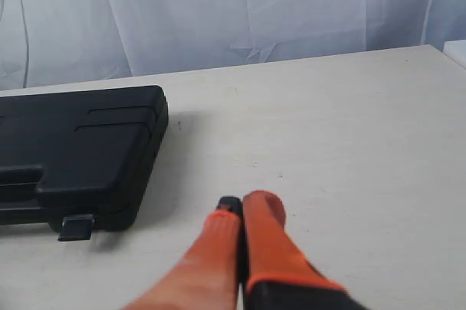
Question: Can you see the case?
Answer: yes

